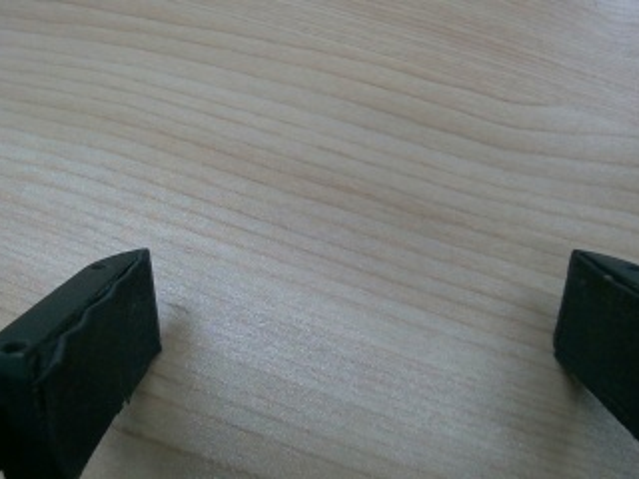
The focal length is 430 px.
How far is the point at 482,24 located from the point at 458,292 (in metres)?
0.10

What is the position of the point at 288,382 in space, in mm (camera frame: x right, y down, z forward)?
(-7, 30, 92)

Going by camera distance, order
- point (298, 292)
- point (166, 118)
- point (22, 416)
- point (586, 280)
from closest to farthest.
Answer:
point (22, 416) → point (586, 280) → point (298, 292) → point (166, 118)

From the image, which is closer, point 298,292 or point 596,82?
point 298,292

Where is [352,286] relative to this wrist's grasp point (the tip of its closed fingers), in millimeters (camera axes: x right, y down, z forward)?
(-1, 2, -11)

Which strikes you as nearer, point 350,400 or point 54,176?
point 350,400

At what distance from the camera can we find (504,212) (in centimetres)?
11.1

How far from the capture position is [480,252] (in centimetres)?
10.6

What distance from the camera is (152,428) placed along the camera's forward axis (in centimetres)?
8.7

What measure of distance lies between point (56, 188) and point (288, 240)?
0.06 m

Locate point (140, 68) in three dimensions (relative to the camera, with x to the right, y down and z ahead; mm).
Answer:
(-56, -53, 134)

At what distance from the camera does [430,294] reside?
0.331 ft

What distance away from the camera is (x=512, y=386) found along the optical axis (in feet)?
0.30

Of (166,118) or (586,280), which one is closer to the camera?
(586,280)

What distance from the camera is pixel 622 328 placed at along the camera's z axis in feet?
0.24

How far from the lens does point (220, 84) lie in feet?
0.43

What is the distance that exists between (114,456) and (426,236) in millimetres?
83

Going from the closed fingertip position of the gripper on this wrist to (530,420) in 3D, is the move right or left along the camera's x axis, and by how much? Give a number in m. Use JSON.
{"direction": "right", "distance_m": 0.035}

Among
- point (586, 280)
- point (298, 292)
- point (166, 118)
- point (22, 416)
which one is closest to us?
point (22, 416)

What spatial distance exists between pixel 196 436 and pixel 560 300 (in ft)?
0.28

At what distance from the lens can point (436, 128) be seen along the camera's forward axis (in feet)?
0.41

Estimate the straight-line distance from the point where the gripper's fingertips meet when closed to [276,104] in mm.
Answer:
55

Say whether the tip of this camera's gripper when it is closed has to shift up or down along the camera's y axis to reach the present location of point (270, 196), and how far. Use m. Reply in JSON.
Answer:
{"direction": "up", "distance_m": 0.020}

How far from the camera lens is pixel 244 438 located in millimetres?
87

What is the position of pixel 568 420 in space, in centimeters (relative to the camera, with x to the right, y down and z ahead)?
(5.1, 3.7, 8.9)

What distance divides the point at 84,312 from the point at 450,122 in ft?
0.35
